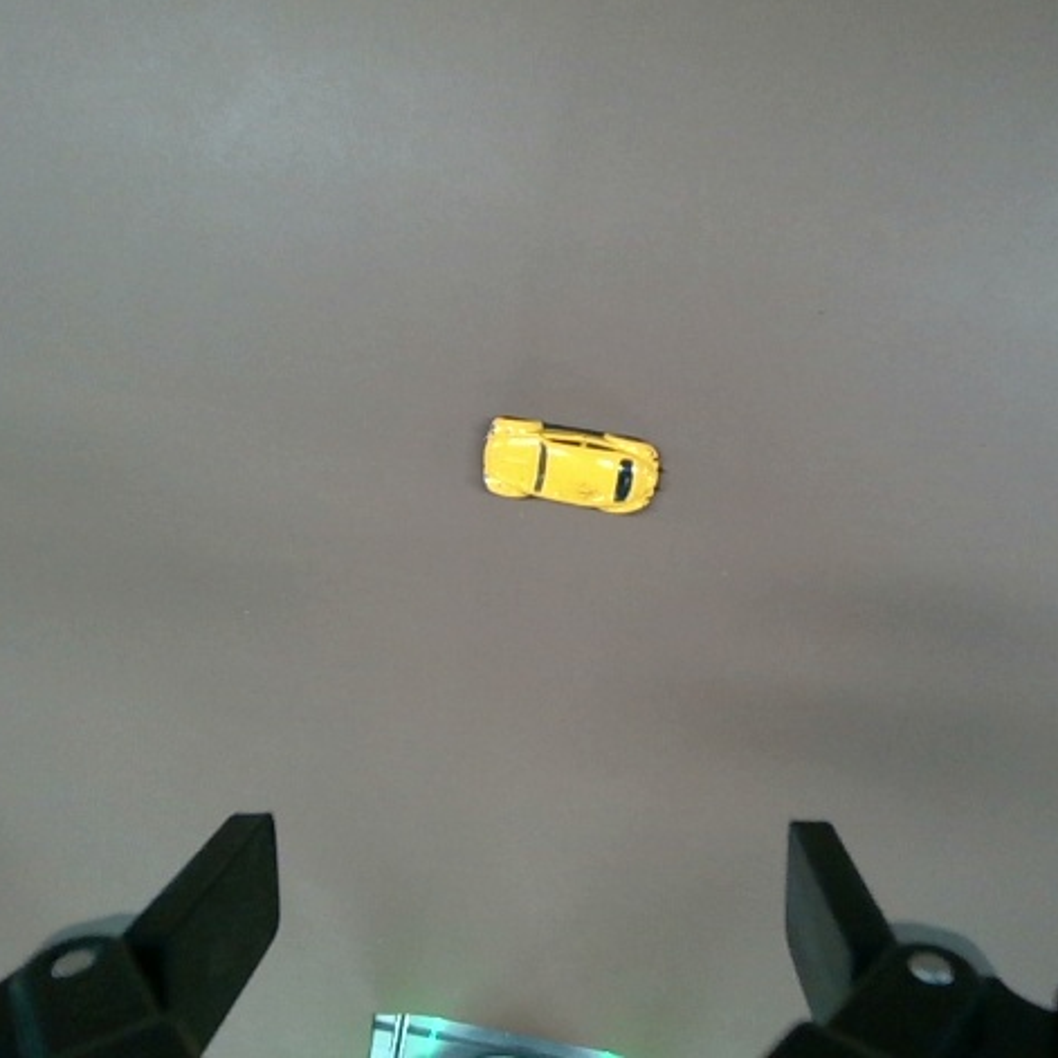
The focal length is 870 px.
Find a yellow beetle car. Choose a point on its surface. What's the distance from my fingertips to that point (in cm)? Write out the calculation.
Where the fingertips would meet: pixel (539, 838), depth ≈ 16.4 cm
Yellow beetle car: pixel (562, 463), depth ≈ 50.8 cm
Ahead = object depth - fingertip depth = 50.8 - 16.4 = 34.4 cm
Right of the fingertips ≈ -0.9 cm
Down from the fingertips ≈ -9.4 cm
Straight-line distance = sqrt(ahead^2 + right^2 + down^2) = sqrt(34.4^2 + (-0.9)^2 + (-9.4)^2) = 35.7 cm
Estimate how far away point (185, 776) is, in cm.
61.0
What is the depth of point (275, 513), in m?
0.561
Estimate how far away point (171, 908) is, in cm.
11.7
